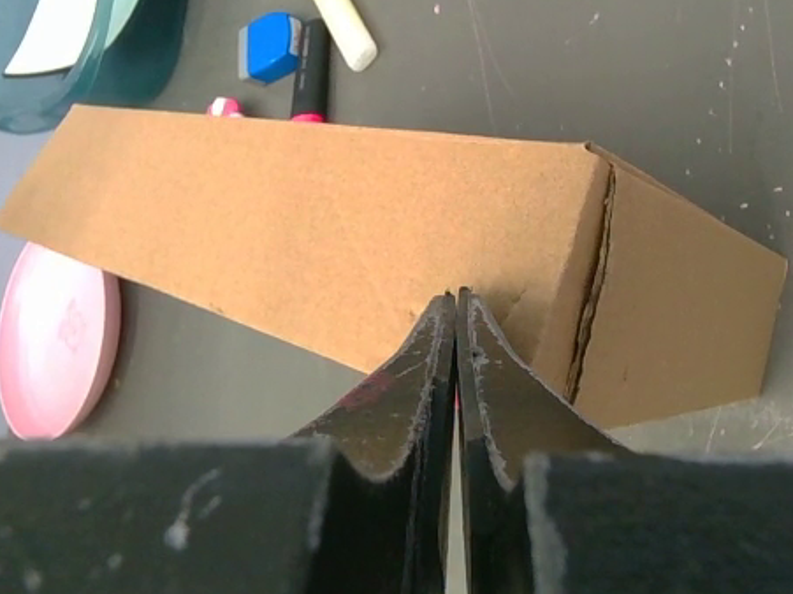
If a spotlight crossed the photo starting at the right edge, would it light the blue eraser before or after lighting the centre?
[1] after
[2] before
1
With 12 o'clock as straight ahead, which is closer to the direction of the blue eraser for a viewer in front of the camera looking back at it: 3 o'clock or 9 o'clock?
[1] 9 o'clock
[2] 3 o'clock
2
